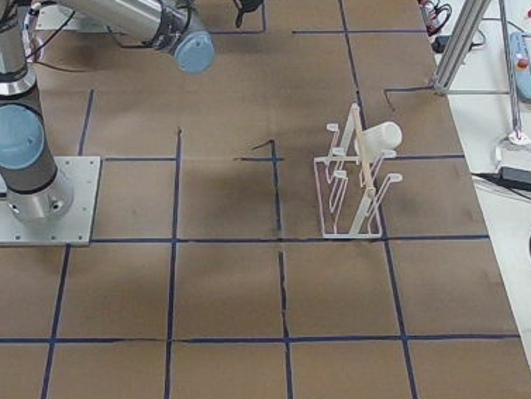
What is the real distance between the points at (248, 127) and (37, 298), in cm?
67.4
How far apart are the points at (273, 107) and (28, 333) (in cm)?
83.6
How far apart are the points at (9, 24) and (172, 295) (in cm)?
60.3
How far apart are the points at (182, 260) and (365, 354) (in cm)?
43.6
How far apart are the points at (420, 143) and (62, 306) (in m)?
0.950
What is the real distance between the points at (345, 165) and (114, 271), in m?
0.618
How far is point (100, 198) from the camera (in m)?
1.236
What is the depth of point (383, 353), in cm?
104.4
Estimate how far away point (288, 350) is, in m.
1.051
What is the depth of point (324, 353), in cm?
104.6
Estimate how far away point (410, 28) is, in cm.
153.9
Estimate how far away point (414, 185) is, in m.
1.252
